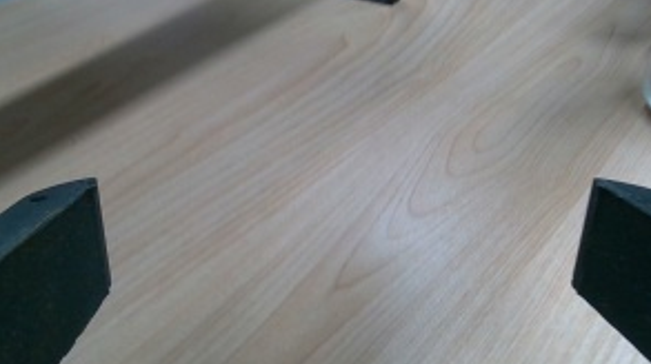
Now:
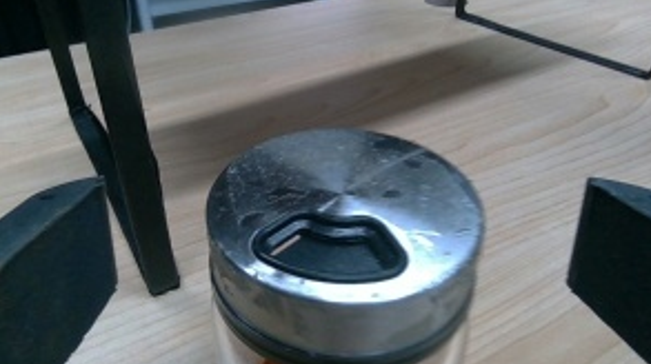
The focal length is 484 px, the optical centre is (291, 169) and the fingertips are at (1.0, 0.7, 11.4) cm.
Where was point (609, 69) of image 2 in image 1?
[357, 1]
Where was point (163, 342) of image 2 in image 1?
out of view
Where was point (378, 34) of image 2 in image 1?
[119, 9]
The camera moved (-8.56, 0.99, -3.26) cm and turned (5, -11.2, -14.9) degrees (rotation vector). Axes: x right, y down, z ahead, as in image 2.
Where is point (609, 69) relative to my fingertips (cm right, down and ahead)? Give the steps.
Match in image 1: (357, 1)
Lens distortion: small
With the camera's turn undone = (357, 1) rotated by (-5, 11.2, 14.9) degrees = (491, 74)
Parallax in x = 491 - 609 = -118 px
Pixels from centre = 491 - 291 = 200 px
Depth = (focal length × move right - pixels from centre × move ahead) / parallax = (484 × (-8.56) - 200 × (-3.26)) / (-118) = (-4143.04 - (-652)) / (-118) = -3491.04 / (-118) = 29.6 cm
Right of the camera ≈ 19.7 cm
Down from the camera ≈ -6.2 cm
From the fingertips = (right, down, depth) - fingertips = (19.7, -6.2, 29.6) - (1.0, 0.7, 11.4) = (18.7, -6.9, 18.2) cm
Between the fingers? no
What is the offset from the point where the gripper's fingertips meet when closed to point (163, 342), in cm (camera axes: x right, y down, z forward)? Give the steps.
Match in image 1: out of view, so can't triangulate
Depth by eye ≈ 15.3 cm
Right of the camera = (x - centre x) × depth / focal length = (163 - 291) × 15.3 / 484 = -4.0 cm
Down from the camera = (y - centre y) × depth / focal length = (342 - 169) × 15.3 / 484 = 5.5 cm
From the fingertips = (right, down, depth) - fingertips = (-4.0, 5.5, 15.3) - (1.0, 0.7, 11.4) = (-5.0, 4.8, 3.9) cm
Between the fingers? no
